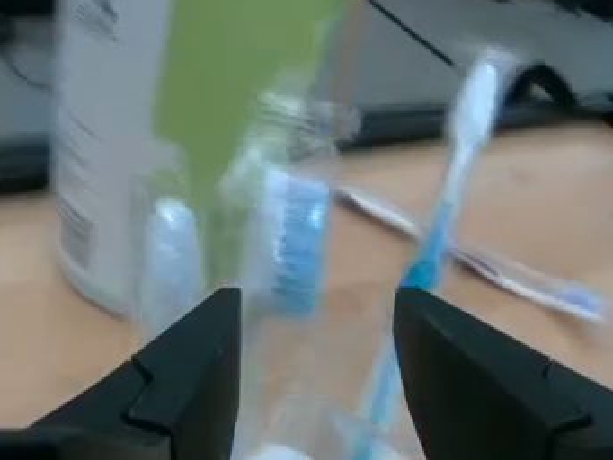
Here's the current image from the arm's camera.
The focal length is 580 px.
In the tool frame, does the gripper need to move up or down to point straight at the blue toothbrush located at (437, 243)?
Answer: down
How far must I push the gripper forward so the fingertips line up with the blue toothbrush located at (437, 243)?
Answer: 10.5 centimeters
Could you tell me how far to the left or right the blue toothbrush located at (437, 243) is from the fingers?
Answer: 5.6 centimeters right
